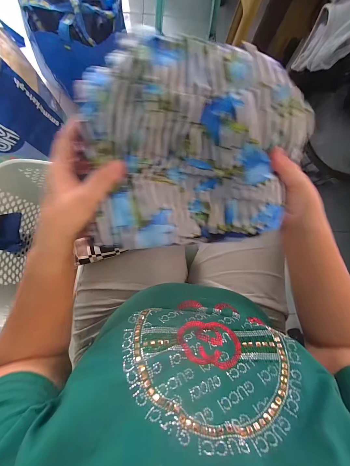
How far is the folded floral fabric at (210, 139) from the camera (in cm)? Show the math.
Opposite edges: (81, 130), (313, 130)
Physical size ~ 25.6 cm
Size in pixels = 313 - 81 = 232 px
Focal length ~ 210 px
Distance from the camera = focal length * physical size / size in pixels = 210 * 25.6 / 232 = 23.2 cm
